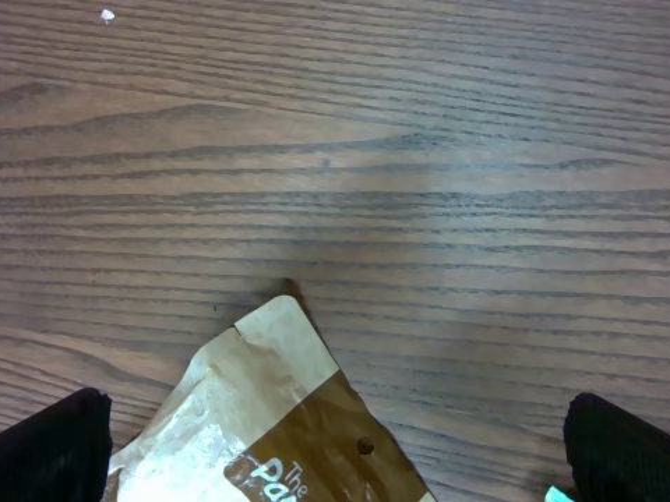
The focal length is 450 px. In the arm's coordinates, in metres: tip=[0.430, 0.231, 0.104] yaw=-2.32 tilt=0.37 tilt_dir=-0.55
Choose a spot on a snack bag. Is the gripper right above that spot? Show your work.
Snack bag: pixel (261, 434)
Where the gripper would land: (368, 311)
Gap right in the picture ≈ -0.041 m
Gap up in the picture ≈ -0.047 m
Picture right, in the arm's axes = (cos(yaw), sin(yaw)) = (cos(-2.32), sin(-2.32)) = (-0.681, -0.732)
Picture up, in the arm's axes = (-sin(yaw), cos(yaw)) = (0.732, -0.681)
Move = gap right · picture right + gap up · picture up = -0.041 · (-0.681, -0.732) + (-0.047) · (0.732, -0.681) = (-0.006, 0.062) m
New position = tip + move = (0.430, 0.231) + (-0.006, 0.062) = (0.424, 0.293) m
Length of the move = √((-0.006)² + 0.062²) = 0.062 m
Lined up (within 0.02 m)? 0.062 ≥ 0.02, so no
